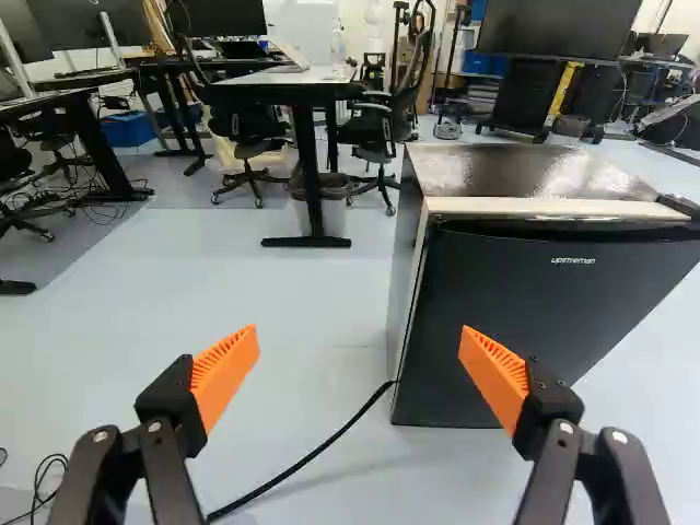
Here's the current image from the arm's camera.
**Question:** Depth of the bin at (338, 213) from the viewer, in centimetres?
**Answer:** About 158.4 cm.

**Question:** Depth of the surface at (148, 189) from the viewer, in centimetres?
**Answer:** About 231.6 cm.

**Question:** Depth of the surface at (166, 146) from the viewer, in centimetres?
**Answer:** About 335.7 cm.

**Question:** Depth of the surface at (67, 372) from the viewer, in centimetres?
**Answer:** About 105.2 cm.

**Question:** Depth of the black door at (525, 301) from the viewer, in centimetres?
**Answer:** About 47.9 cm.

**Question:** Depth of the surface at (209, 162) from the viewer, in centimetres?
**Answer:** About 295.5 cm.

